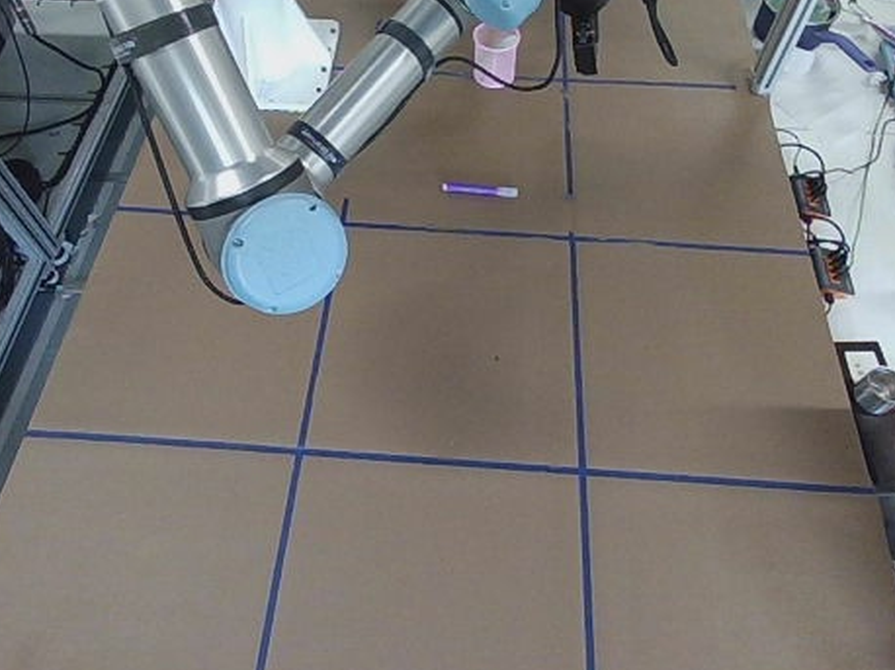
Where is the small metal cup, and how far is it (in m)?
(880, 391), 1.089 m
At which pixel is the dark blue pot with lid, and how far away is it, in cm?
(817, 32), 162.9 cm
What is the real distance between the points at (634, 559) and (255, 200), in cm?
68.4
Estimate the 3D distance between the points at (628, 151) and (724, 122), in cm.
21.0
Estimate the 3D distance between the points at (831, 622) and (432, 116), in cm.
101.3
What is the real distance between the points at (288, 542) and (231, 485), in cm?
11.5
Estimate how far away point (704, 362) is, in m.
1.104
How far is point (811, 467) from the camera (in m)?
1.010
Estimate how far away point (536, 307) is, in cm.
115.9
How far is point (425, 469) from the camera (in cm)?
100.9
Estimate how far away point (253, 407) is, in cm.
106.1
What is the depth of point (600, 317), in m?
1.150
